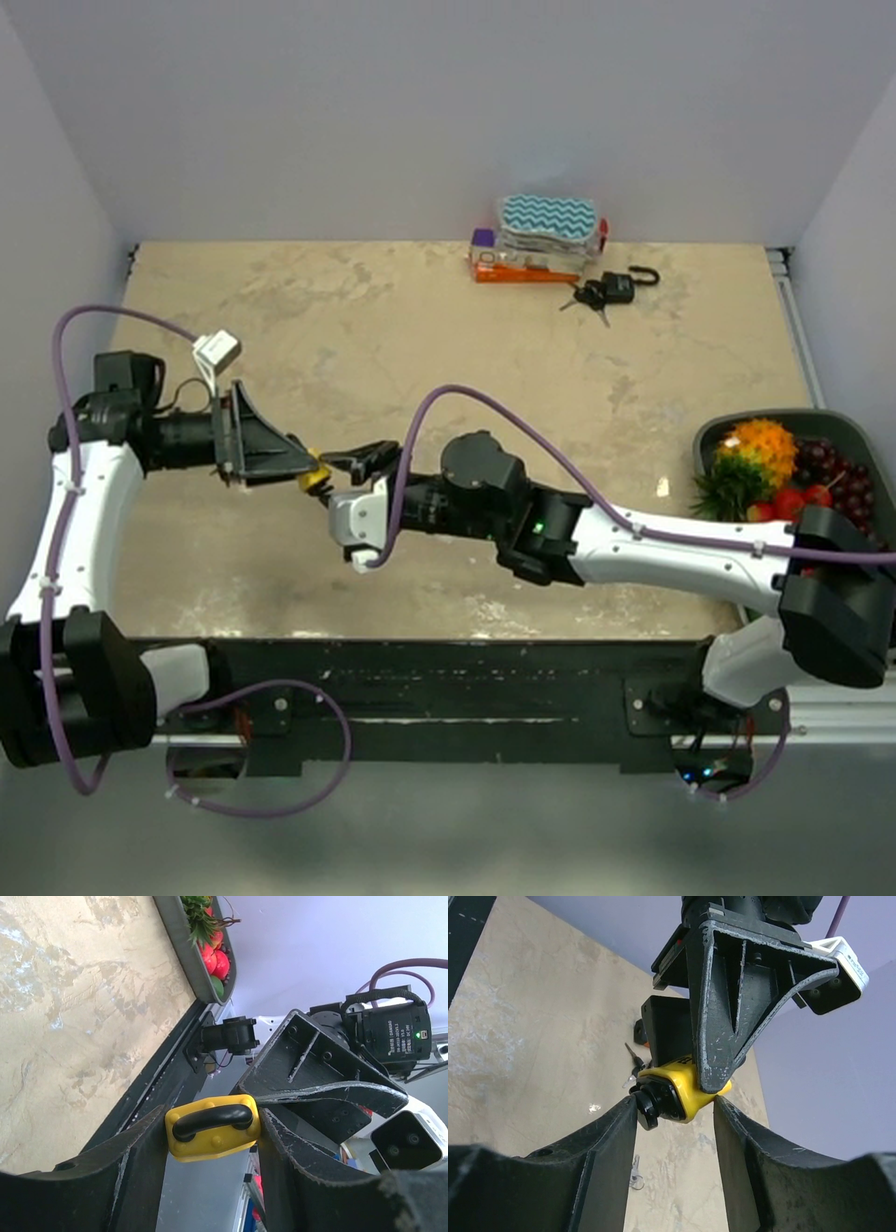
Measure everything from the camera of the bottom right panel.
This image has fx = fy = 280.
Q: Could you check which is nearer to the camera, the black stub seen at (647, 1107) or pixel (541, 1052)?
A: black stub seen at (647, 1107)
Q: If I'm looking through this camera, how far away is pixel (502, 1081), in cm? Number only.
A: 32.0
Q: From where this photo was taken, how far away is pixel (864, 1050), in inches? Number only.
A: 24.7
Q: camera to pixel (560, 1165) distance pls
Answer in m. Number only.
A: 0.052
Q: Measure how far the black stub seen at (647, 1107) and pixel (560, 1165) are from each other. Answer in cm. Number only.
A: 8.6
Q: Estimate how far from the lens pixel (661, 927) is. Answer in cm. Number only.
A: 53.7
